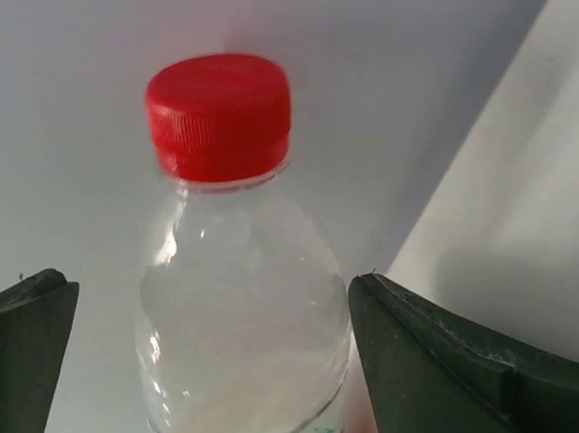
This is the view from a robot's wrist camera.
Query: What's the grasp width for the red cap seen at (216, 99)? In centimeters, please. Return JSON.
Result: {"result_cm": 3.2}
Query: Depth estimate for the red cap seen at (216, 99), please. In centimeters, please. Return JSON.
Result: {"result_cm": 10.5}
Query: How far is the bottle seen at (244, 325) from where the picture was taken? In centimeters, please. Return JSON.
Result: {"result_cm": 13.2}
